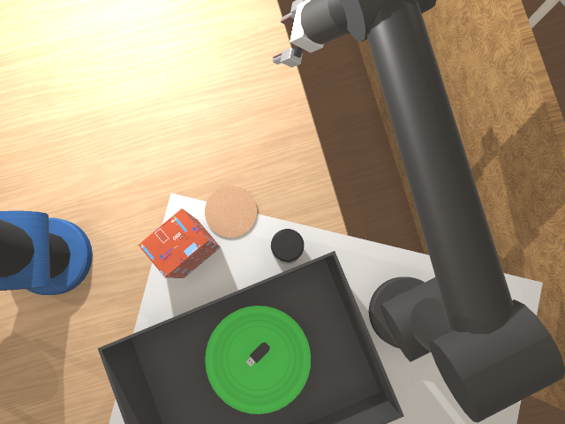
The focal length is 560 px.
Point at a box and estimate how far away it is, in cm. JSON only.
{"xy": [179, 246], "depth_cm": 85.3}
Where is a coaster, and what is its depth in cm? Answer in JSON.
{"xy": [230, 211], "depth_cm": 102.4}
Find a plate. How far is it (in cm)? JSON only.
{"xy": [265, 375], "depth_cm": 98.6}
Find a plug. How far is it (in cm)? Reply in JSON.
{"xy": [258, 353], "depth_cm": 98.3}
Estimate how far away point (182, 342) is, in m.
0.997
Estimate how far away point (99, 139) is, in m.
1.047
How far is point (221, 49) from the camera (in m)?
1.068
